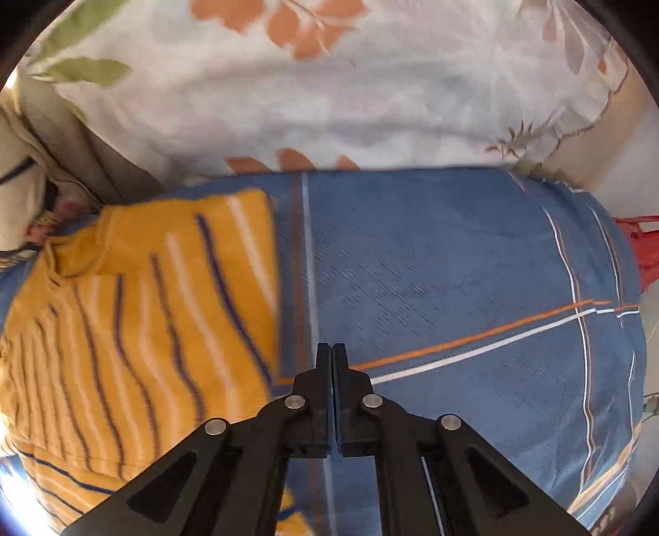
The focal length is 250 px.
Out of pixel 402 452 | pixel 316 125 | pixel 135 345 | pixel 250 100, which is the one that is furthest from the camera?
pixel 316 125

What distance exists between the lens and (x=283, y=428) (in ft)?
0.222

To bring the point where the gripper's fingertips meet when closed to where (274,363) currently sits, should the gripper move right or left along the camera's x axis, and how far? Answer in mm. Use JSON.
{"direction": "left", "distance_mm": 25}

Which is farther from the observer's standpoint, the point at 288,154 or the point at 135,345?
the point at 288,154

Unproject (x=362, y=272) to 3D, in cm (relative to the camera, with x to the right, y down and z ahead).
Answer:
(2.0, -0.6, 13.4)

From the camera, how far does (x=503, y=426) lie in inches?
3.89

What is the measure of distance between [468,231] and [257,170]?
0.520ft

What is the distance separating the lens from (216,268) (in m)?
0.126

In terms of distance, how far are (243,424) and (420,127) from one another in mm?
216

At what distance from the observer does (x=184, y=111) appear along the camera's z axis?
0.435 feet

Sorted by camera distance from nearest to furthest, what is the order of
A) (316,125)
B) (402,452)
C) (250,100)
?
(402,452)
(250,100)
(316,125)

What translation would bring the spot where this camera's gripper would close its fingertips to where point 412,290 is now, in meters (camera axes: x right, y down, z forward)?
(0.046, -0.033, 0.001)

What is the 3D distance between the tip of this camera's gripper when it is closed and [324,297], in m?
0.029

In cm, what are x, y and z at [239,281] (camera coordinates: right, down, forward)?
(-4.3, -0.1, 12.3)

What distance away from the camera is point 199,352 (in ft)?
0.356

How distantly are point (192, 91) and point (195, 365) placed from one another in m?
0.170

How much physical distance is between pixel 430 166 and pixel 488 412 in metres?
0.174

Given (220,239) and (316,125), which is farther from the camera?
(316,125)

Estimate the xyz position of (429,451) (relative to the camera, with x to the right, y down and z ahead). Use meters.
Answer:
(0.033, 0.053, 0.063)

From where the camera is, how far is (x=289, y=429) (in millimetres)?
70

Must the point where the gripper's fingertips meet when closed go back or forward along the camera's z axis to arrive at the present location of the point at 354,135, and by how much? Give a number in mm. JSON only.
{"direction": "forward", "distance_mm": 39}

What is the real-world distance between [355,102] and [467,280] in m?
0.137

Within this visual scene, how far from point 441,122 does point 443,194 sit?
0.216 feet

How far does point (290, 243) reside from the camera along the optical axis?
0.469 ft

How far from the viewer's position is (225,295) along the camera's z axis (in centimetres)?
12.0

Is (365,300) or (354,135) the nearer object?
(365,300)

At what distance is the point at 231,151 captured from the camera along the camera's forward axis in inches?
6.93
